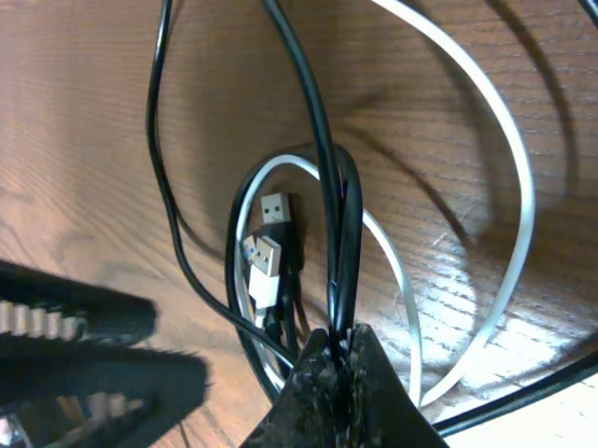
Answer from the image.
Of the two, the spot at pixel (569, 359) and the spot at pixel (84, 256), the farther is the spot at pixel (84, 256).
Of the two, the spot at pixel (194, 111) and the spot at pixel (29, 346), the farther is the spot at pixel (194, 111).
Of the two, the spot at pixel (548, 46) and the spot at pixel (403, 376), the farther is the spot at pixel (403, 376).
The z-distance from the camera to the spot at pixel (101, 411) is 10.4 cm.
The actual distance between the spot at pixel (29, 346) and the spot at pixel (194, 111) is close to 14.5 cm.
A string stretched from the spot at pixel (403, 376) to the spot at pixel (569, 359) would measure 5.2 cm.
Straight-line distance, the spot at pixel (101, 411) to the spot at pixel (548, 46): 14.6 cm.
